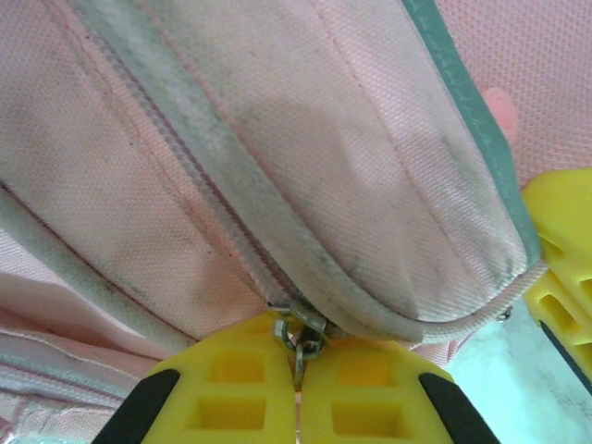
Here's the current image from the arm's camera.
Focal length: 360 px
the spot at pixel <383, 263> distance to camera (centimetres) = 6.8
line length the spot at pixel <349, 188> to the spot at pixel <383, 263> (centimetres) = 1.6
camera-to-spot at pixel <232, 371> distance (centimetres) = 7.2
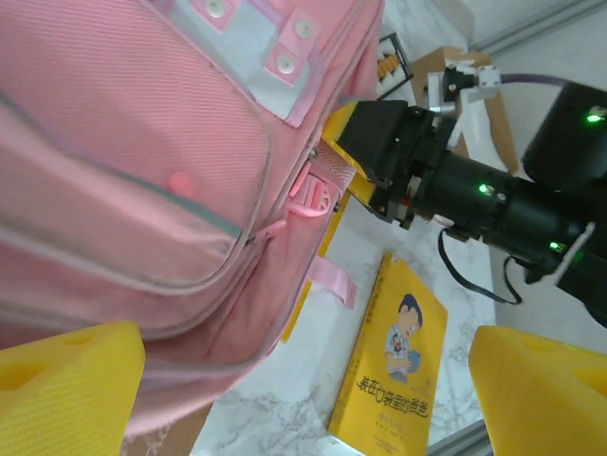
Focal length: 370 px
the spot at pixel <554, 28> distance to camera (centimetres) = 68.2
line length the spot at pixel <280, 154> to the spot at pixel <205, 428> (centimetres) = 20.3
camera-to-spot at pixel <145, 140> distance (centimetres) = 19.8
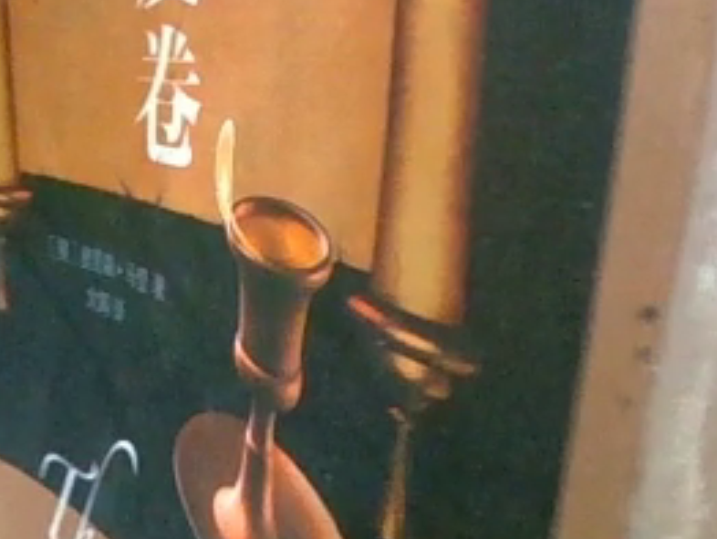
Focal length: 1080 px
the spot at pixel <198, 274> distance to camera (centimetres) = 11.5
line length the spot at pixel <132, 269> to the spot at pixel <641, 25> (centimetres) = 7.5
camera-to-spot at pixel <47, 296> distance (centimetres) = 14.4
